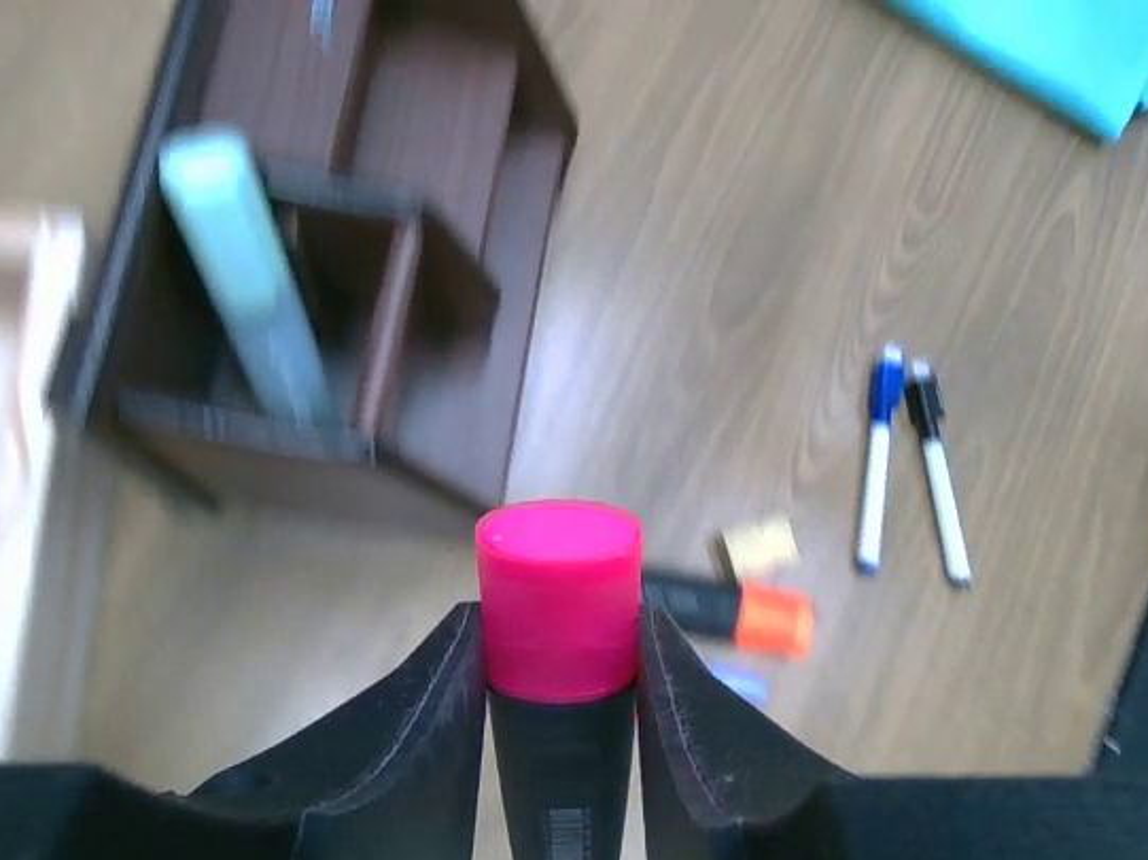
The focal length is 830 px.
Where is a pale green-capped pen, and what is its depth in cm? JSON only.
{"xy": [245, 266], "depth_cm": 24.0}
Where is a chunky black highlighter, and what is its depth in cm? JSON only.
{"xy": [559, 807], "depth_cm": 14.3}
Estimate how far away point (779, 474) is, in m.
0.396
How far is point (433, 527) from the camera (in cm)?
33.9
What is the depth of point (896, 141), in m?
0.441
